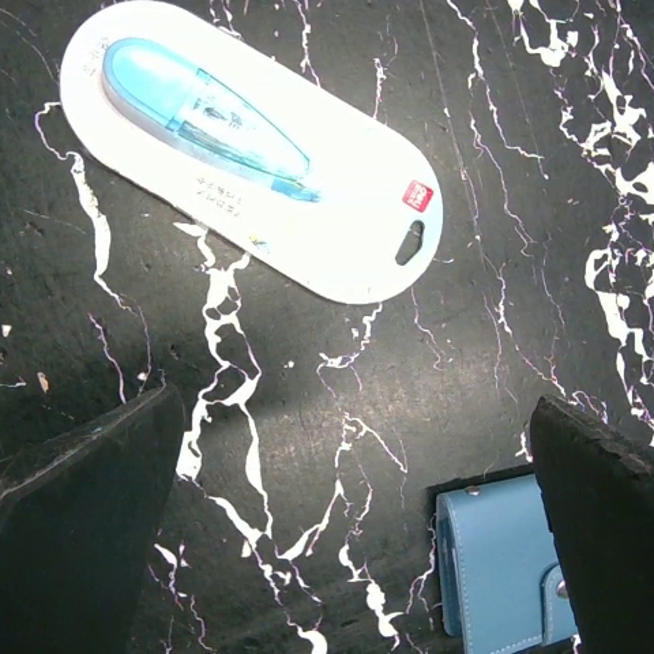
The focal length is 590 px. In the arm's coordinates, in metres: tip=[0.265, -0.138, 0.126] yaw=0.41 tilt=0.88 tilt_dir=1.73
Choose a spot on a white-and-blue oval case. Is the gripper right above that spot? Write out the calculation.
White-and-blue oval case: pixel (258, 150)
Where the gripper would land: (279, 365)
Offset right in the picture ≈ -0.009 m
Offset up in the picture ≈ 0.091 m
Picture right, in the arm's axes = (cos(yaw), sin(yaw)) = (cos(0.41), sin(0.41)) = (0.917, 0.399)
Picture up, in the arm's axes = (-sin(yaw), cos(yaw)) = (-0.399, 0.917)
Move = offset right × picture right + offset up × picture up = -0.009 × (0.917, 0.399) + 0.091 × (-0.399, 0.917) = (-0.045, 0.080) m
New position = tip + move = (0.265, -0.138) + (-0.045, 0.080) = (0.220, -0.058) m
Length of the move = √((-0.045)² + 0.080²) = 0.092 m
Lined up (within 0.02 m)? 0.092 ≥ 0.02, so no
